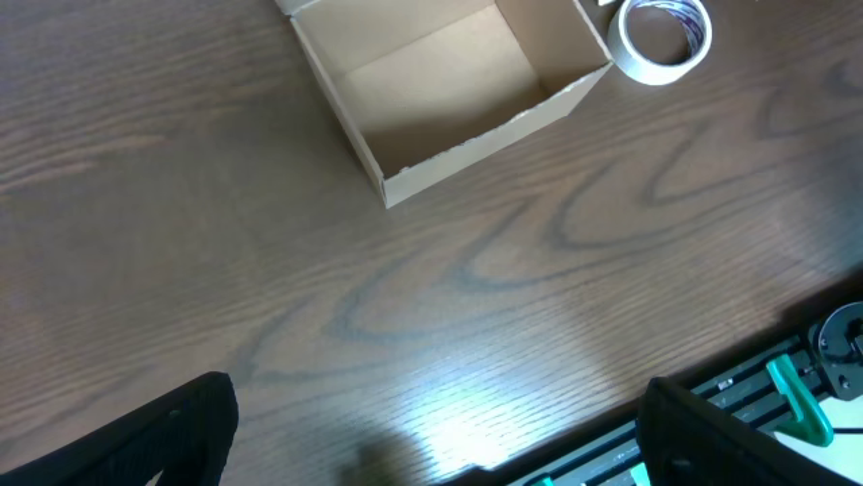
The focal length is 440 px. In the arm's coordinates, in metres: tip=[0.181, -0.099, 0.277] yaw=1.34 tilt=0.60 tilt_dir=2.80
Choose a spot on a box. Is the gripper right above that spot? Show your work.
Box: at (448, 74)
Going straight down, the gripper lands at: (407, 328)
Error right in the image ≈ 0.033 m
Error up in the image ≈ 0.234 m
Image right, in the arm's axes = (cos(yaw), sin(yaw)) = (cos(1.34), sin(1.34)) = (0.229, 0.973)
Image up, in the arm's axes = (-sin(yaw), cos(yaw)) = (-0.973, 0.229)
Move = error right · image right + error up · image up = 0.033 · (0.229, 0.973) + 0.234 · (-0.973, 0.229) = (-0.220, 0.086) m
Goal = tip + move = (0.181, -0.099) + (-0.220, 0.086) = (-0.039, -0.013) m
Distance to move = √((-0.220)² + 0.086²) = 0.236 m
Lined up (within 0.02 m)? 0.236 ≥ 0.02, so no
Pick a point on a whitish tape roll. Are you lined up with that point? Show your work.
Whitish tape roll: at (651, 73)
Going straight down, the gripper lands at: (407, 328)
Error right in the image ≈ 0.221 m
Error up in the image ≈ 0.235 m
Image right, in the arm's axes = (cos(yaw), sin(yaw)) = (cos(1.34), sin(1.34)) = (0.229, 0.973)
Image up, in the arm's axes = (-sin(yaw), cos(yaw)) = (-0.973, 0.229)
Move = error right · image right + error up · image up = 0.221 · (0.229, 0.973) + 0.235 · (-0.973, 0.229) = (-0.178, 0.269) m
Goal = tip + move = (0.181, -0.099) + (-0.178, 0.269) = (0.003, 0.170) m
Distance to move = √((-0.178)² + 0.269²) = 0.323 m
Lined up (within 0.02 m)? 0.323 ≥ 0.02, so no
